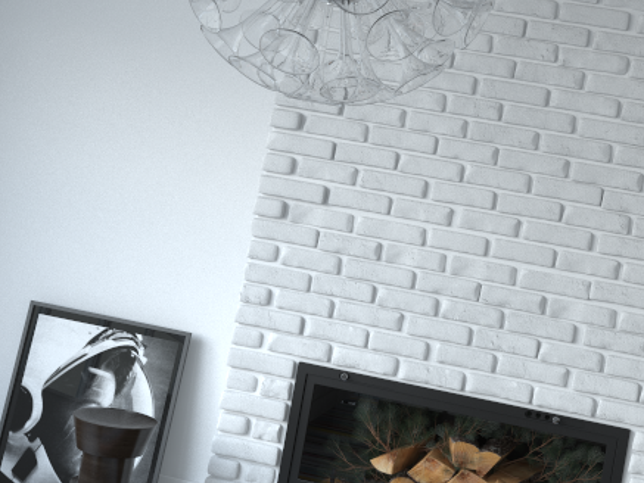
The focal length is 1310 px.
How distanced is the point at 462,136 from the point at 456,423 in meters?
0.98

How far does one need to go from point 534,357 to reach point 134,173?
1.89 m

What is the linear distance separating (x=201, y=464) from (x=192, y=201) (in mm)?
1044

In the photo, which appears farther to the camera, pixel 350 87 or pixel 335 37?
pixel 335 37

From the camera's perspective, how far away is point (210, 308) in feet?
17.4

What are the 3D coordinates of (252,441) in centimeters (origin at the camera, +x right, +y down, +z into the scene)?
(-23, 69, 467)

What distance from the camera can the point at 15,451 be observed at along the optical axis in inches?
212

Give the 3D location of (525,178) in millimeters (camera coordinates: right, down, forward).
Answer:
(687, -210, 4379)

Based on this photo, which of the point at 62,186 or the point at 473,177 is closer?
the point at 473,177

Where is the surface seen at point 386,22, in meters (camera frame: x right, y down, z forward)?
(0.10, -0.34, 2.03)

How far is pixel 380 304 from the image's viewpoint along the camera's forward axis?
4521 mm

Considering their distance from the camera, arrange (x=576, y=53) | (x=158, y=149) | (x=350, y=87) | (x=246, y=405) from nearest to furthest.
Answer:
(x=350, y=87) < (x=576, y=53) < (x=246, y=405) < (x=158, y=149)

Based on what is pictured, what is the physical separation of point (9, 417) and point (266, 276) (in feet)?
4.68

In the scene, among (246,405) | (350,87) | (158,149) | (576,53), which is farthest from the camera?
(158,149)

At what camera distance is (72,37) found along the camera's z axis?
543cm

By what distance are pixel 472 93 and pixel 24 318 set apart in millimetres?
2192

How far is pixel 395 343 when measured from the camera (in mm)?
4510

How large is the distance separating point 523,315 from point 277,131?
3.52ft

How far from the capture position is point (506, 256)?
4.40 m

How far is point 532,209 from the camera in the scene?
438cm

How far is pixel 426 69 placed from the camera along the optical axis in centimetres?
210

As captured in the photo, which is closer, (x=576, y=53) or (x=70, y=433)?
(x=576, y=53)

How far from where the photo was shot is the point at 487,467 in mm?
4463
